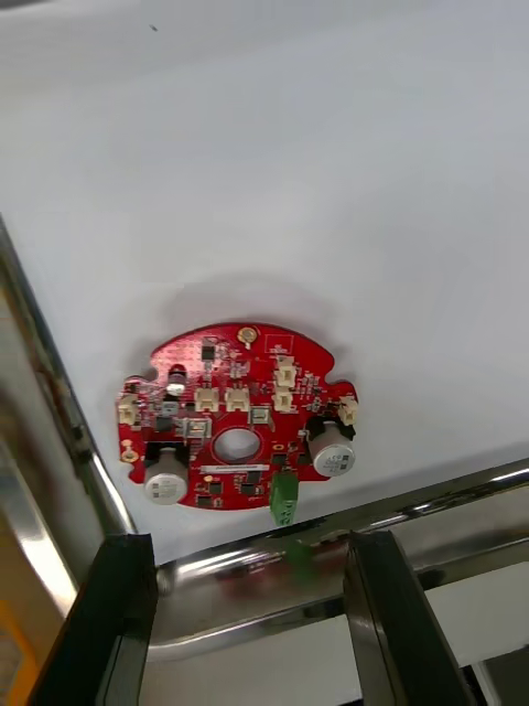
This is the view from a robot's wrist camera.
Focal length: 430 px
Q1. Estimate the distance between the camera and pixel x=353, y=60. Answer in centimetres. No need to be exact. Tell me briefly.
A1. The distance between the lens and pixel x=353, y=60 is 15 centimeters.

Q2. please estimate depth for pixel x=173, y=15
Answer in centimetres. No need to be exact. Tell me briefly.
A2. In camera coordinates, pixel x=173, y=15 has a depth of 14 centimeters.

Q3. What's the depth of pixel x=268, y=559 in this frame? Answer in centimetres. No need to be exact. Tell me briefly.
A3. Pixel x=268, y=559 appears at a camera distance of 19 centimeters.

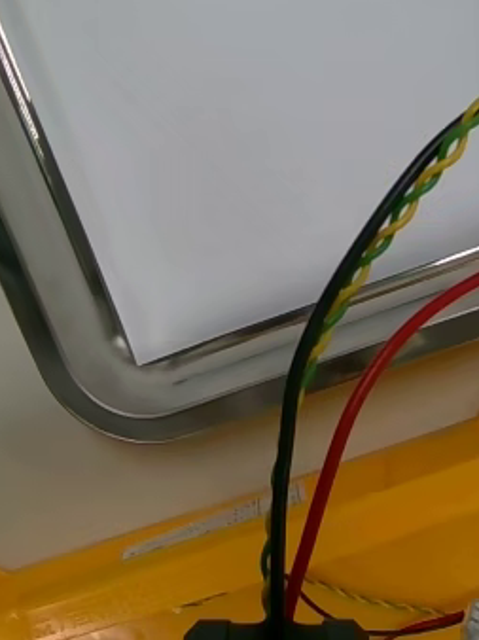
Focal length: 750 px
Q4. Estimate the distance between the camera and pixel x=169, y=425. Answer in centimetres. No need to be exact. Tell me briefly.
A4. The distance between the lens and pixel x=169, y=425 is 26 centimeters.

Q5. please estimate depth for pixel x=298, y=451
Answer in centimetres. No need to be exact. Tell me briefly.
A5. In camera coordinates, pixel x=298, y=451 has a depth of 29 centimeters.

Q6. What's the depth of pixel x=379, y=480 in this frame? Answer in centimetres. No need to be exact. Tell me briefly.
A6. Pixel x=379, y=480 appears at a camera distance of 25 centimeters.

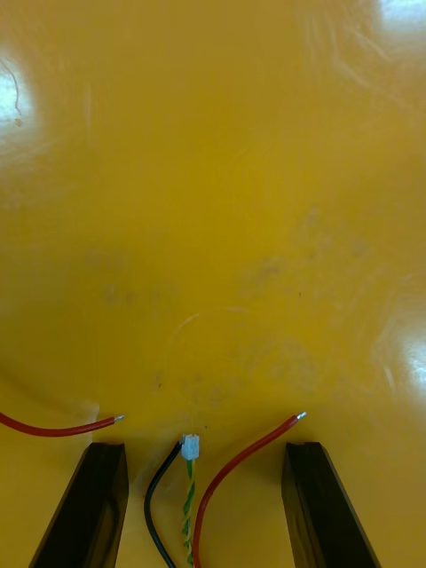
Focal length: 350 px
Q7. Estimate the distance between the camera and pixel x=21, y=378. Answer in centimetres. No need to be exact. Tell me briefly.
A7. The distance between the lens and pixel x=21, y=378 is 9 centimeters.

Q8. please estimate depth for pixel x=87, y=227
Answer in centimetres. No need to be exact. Tell me briefly.
A8. In camera coordinates, pixel x=87, y=227 has a depth of 8 centimeters.

Q9. What's the depth of pixel x=250, y=370 in this frame? Answer in centimetres. No need to be exact. Tell me briefly.
A9. Pixel x=250, y=370 appears at a camera distance of 9 centimeters.

